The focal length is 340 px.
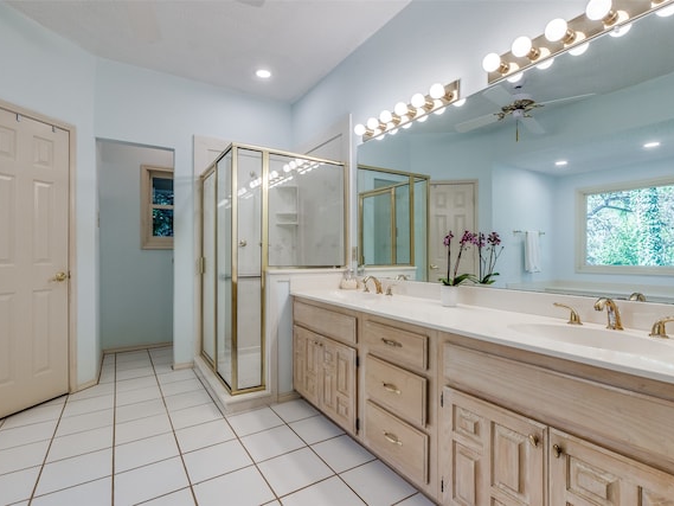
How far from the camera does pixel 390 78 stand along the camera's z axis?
8.04 feet

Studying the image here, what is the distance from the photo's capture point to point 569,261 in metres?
1.52

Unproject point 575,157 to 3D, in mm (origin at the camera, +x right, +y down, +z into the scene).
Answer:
(1051, -423, 1489)

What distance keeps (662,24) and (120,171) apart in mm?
4489

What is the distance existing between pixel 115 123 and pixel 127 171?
991 millimetres

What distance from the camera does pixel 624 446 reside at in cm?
85

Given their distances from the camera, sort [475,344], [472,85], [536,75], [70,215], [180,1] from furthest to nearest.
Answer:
1. [70,215]
2. [180,1]
3. [472,85]
4. [536,75]
5. [475,344]

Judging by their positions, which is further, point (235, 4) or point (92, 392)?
point (92, 392)

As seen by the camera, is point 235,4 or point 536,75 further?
point 235,4

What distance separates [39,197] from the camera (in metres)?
2.52

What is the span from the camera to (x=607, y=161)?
4.57 feet

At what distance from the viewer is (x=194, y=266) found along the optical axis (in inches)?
132

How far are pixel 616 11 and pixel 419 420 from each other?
5.93 ft

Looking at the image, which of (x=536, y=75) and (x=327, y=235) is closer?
(x=536, y=75)

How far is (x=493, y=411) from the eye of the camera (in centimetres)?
115

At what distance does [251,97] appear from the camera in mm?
3635

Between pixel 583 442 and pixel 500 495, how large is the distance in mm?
366

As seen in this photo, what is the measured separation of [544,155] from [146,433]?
8.88 feet

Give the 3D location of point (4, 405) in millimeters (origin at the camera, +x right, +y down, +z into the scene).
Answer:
(-2181, 1003, 2312)

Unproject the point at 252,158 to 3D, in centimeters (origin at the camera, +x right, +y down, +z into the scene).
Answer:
(-62, -70, 257)

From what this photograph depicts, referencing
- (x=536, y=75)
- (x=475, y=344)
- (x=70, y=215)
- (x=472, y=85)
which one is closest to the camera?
(x=475, y=344)

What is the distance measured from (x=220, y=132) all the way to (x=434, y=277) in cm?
264

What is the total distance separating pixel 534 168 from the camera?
164 cm
